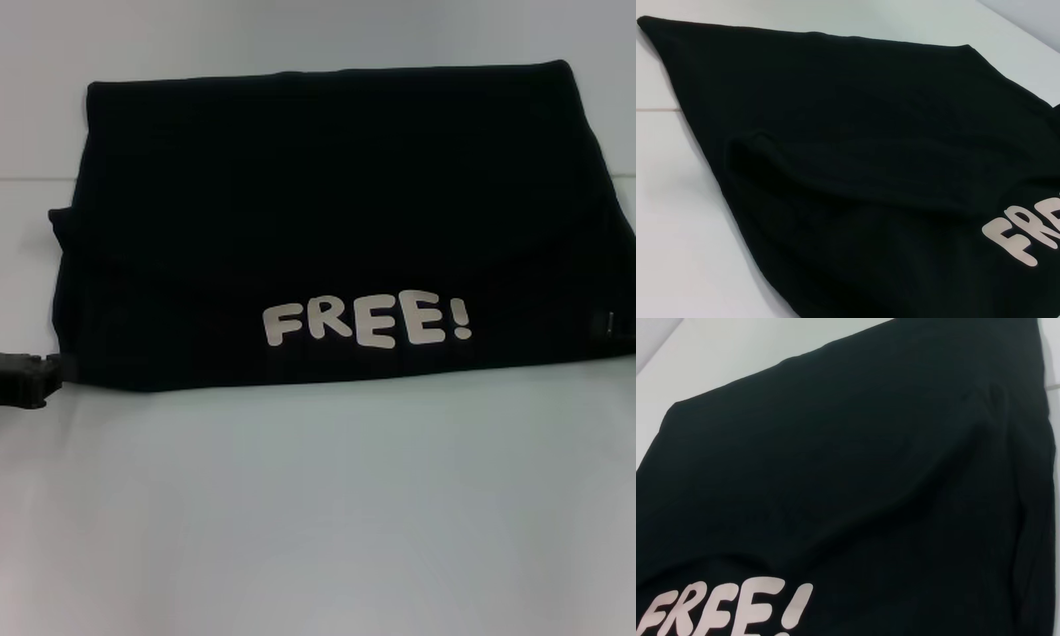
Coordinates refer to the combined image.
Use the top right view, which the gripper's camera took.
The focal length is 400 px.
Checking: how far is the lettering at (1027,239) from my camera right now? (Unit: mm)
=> Roughly 339 mm from the viewpoint.
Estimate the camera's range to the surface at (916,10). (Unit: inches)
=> Its depth is about 32.0 in.
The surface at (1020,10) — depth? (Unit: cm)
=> Roughly 101.6 cm.
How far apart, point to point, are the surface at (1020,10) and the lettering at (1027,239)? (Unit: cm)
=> Somewhere around 85.8 cm.
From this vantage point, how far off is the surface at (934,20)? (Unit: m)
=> About 0.798 m.
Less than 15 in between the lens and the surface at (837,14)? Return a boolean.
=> False
